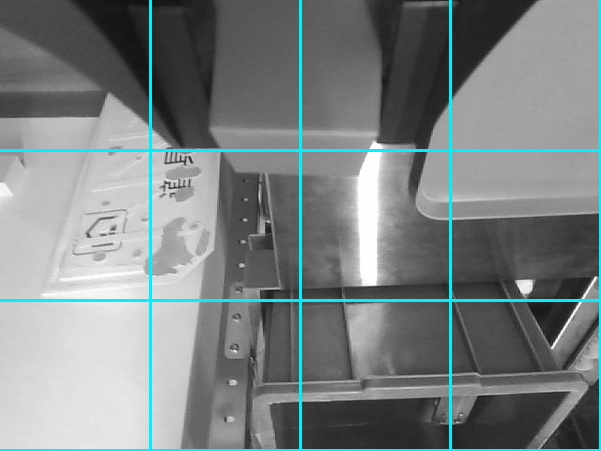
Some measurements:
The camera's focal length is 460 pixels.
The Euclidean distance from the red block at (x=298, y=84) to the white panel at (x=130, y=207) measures 0.936 m.
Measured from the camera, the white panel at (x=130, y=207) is 0.958 m away.
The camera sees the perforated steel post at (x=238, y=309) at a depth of 0.730 m.
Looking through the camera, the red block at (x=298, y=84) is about 0.088 m away.
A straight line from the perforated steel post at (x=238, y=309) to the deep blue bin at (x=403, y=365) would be 0.306 m long.
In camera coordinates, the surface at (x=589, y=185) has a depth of 0.442 m.
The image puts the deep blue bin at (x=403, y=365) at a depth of 0.509 m.
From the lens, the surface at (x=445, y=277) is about 0.568 m away.
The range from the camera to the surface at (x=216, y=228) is 0.912 m.
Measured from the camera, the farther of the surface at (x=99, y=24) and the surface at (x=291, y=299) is the surface at (x=291, y=299).
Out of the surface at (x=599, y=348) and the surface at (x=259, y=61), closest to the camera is the surface at (x=259, y=61).
